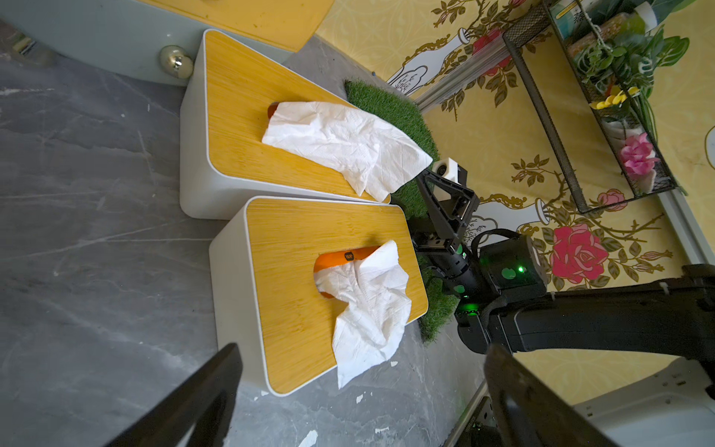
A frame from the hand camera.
(1) The white tissue paper seen at (x=336, y=135) is to the right of the end effector, true? Yes or no?
Solution: no
(2) Along the direction of approach, how far does the tissue box seen at (x=274, y=314) lie ahead of the tips? Reply in plain English.
Solution: Moving straight along its axis, the tool tip reaches the level of the tissue box seen at (x=274, y=314) after 6.0 centimetres.
(3) Where is the tissue box seen at (x=274, y=314) left-right relative to the gripper fingers, and how far? Reply in plain English.
Solution: To line the gripper up with the tissue box seen at (x=274, y=314), it needs to move 5.8 centimetres to the left.
(4) Along the gripper frame's vertical axis, how far is the white tissue paper seen at (x=336, y=135) from where the gripper points? Reply in plain English.
Solution: For the arm to point straight at the white tissue paper seen at (x=336, y=135), its up/down shift in the gripper's own frame is 4.9 centimetres up.
(5) What is the forward (approach-axis) distance from the jaw tips to the white tissue paper seen at (x=336, y=135)? Reply in plain English.
Solution: The white tissue paper seen at (x=336, y=135) lies ahead of the gripper tips, along the gripper axis, by 16.0 centimetres.
